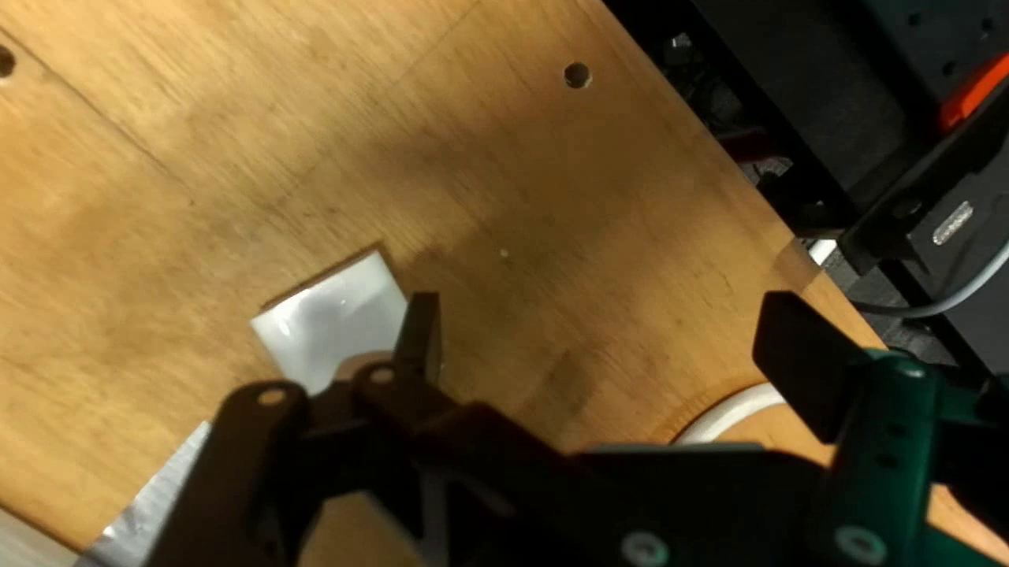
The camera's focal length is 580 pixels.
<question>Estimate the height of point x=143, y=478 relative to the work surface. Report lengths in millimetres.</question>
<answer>It's 0 mm up.</answer>
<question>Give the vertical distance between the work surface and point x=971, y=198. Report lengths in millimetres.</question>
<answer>Its height is 50 mm.</answer>
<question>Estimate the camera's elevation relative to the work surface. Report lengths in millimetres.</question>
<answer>The camera is at 200 mm.</answer>
